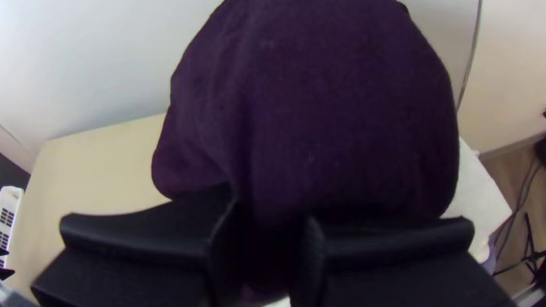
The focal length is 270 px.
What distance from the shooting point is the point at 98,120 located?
72.6 centimetres

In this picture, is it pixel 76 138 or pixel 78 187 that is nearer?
pixel 78 187

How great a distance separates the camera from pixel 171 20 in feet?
1.465

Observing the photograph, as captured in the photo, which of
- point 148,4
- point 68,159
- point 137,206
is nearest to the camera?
point 148,4

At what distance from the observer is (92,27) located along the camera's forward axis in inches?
17.24

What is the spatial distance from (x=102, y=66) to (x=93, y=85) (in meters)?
0.090

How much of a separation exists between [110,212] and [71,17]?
0.441 metres

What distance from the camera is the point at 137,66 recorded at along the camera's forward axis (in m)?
0.543

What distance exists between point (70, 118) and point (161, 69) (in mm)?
472

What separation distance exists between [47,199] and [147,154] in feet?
1.550

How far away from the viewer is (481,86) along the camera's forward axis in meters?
0.579

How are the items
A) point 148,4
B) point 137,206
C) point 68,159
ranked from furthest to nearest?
1. point 68,159
2. point 137,206
3. point 148,4

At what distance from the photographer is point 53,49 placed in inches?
18.75

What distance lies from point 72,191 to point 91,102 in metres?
0.267

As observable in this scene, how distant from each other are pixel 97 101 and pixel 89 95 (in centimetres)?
3.1

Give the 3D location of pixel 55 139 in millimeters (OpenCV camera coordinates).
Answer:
(-840, -16, 795)

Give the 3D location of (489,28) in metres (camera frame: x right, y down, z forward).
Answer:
(0.502, -0.258, 0.416)

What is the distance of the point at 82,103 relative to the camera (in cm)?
65.5

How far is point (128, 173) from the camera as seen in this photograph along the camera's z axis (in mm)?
553

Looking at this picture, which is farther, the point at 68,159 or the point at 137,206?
the point at 68,159

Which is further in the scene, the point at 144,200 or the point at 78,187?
the point at 78,187

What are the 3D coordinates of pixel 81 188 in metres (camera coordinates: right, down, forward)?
(-0.508, 0.116, 0.590)

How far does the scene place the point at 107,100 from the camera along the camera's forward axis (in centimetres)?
64.2
